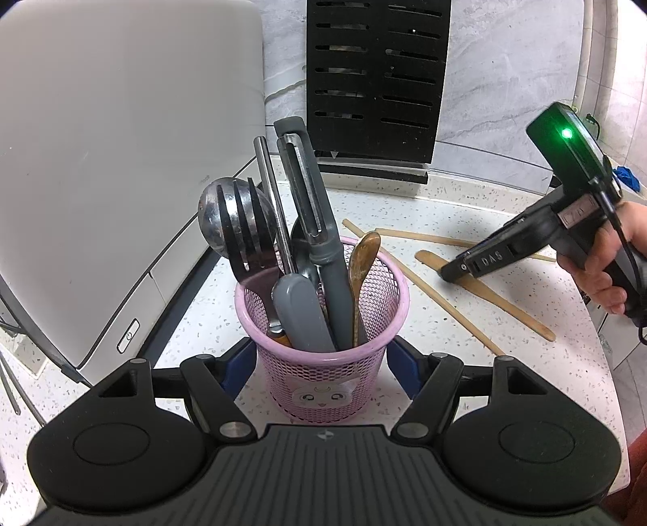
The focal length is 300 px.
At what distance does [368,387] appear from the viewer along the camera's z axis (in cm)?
16.7

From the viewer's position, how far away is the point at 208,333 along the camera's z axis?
240 millimetres

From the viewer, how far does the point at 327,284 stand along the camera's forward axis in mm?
140

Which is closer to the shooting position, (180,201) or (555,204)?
(555,204)

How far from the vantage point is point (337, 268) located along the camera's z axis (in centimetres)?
13.9

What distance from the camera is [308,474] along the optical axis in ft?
0.16

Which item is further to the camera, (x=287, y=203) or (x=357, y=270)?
(x=287, y=203)

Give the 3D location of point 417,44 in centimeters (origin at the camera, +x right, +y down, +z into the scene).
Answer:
(10.2, -24.8, 25.1)

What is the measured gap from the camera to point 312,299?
13.5cm

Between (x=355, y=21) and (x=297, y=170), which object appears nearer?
(x=297, y=170)

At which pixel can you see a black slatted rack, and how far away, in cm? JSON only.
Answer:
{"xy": [372, 81], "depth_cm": 29.2}

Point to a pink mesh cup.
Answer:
(324, 384)

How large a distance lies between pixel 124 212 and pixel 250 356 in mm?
131

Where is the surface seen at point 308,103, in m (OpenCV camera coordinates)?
(-0.020, -0.201, 0.323)

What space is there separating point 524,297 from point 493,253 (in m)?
0.13

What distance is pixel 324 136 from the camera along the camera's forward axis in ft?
1.15

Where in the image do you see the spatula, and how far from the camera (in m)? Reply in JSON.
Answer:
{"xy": [506, 302], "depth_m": 0.270}

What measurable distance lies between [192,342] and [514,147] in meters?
0.47

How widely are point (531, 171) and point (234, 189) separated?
43.0cm

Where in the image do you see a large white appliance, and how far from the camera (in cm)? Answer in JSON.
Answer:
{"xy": [121, 162], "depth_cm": 15.2}

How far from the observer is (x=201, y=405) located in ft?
0.22
